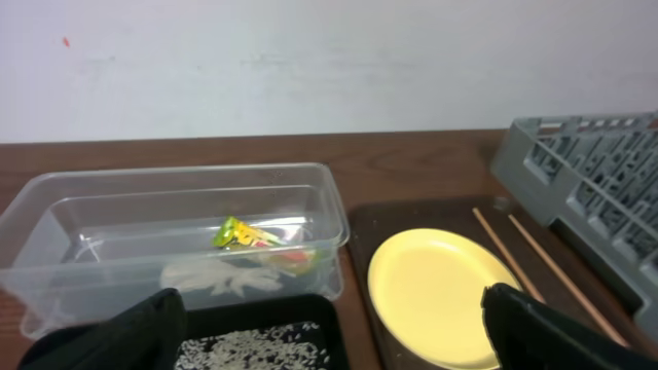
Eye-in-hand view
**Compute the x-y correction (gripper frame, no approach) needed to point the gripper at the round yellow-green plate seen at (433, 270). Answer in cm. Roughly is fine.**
right: 13 cm; down: 21 cm

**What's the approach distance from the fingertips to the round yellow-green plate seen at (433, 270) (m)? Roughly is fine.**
about 0.26 m

